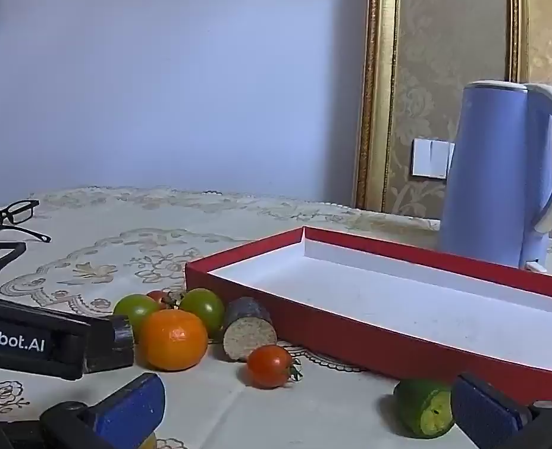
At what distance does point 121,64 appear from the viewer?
117.2 cm

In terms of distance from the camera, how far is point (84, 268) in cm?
44.6

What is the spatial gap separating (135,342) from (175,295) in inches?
4.10

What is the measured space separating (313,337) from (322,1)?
1.034 m

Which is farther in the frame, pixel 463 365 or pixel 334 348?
pixel 334 348

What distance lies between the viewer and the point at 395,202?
105.9cm

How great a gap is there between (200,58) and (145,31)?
0.632 ft

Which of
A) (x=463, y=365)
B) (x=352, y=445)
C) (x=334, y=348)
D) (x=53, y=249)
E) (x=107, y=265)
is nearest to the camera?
(x=352, y=445)

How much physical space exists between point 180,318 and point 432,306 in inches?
8.86

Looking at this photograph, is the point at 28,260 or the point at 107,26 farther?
the point at 107,26

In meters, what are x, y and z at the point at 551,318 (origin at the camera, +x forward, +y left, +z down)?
(0.342, -0.249, 0.080)

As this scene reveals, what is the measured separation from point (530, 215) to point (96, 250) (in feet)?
1.701

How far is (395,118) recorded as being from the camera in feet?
3.352

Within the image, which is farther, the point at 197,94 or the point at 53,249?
the point at 197,94

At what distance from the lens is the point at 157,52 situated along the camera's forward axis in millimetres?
1155

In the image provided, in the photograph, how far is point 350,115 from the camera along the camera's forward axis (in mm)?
1123

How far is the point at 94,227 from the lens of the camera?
62.8 centimetres

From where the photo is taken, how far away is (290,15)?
3.585 ft

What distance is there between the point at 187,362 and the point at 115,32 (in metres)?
1.180

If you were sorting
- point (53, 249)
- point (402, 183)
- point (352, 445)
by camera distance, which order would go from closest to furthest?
1. point (352, 445)
2. point (53, 249)
3. point (402, 183)

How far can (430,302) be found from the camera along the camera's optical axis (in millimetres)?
383

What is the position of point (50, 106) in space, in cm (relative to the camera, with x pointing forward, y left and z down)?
(122.0, 69.6, -37.7)

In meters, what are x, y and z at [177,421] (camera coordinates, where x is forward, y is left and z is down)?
(0.218, 0.055, 0.104)
